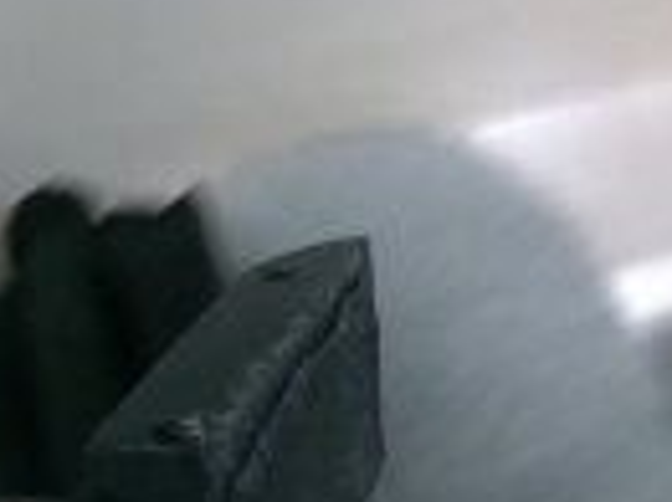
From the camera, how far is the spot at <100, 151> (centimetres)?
25.8cm

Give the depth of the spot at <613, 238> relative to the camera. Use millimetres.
257mm

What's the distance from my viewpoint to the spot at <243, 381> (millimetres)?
80mm

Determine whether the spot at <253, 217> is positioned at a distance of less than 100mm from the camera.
No

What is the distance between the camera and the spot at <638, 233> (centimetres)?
25.7cm

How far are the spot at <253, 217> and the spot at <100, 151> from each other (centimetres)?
3.5cm

